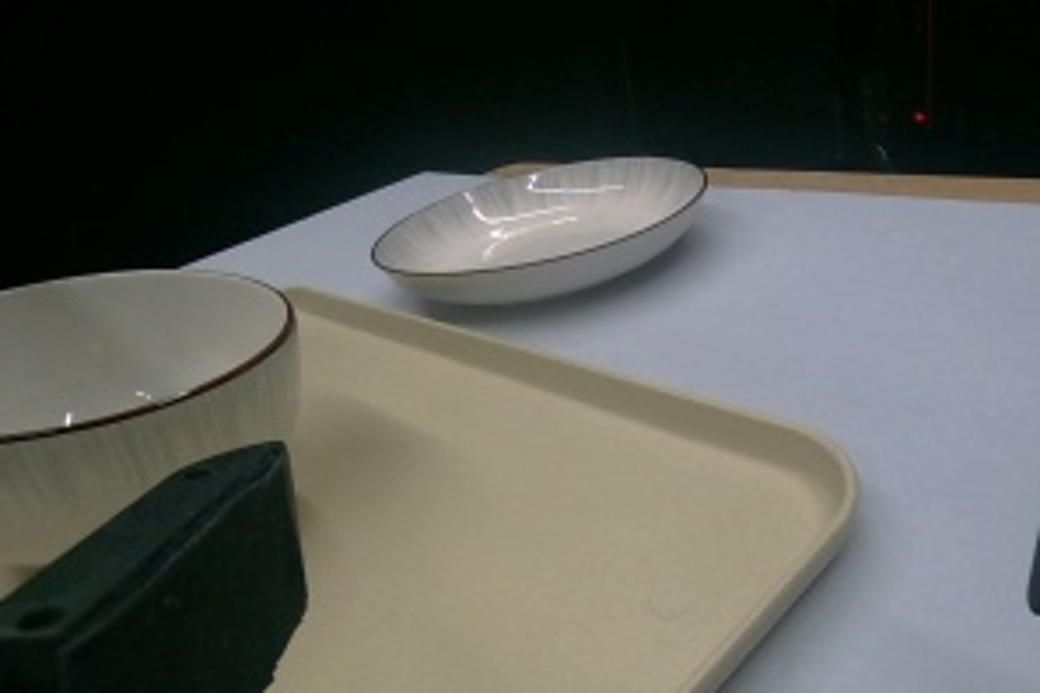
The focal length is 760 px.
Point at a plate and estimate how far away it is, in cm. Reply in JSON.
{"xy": [544, 222], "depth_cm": 45.2}
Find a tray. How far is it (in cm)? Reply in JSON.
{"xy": [590, 523], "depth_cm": 21.5}
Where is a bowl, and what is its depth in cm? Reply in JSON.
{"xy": [78, 400], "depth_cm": 26.9}
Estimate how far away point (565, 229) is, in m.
0.439
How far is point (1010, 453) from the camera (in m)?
0.209
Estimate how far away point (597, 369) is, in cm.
27.0
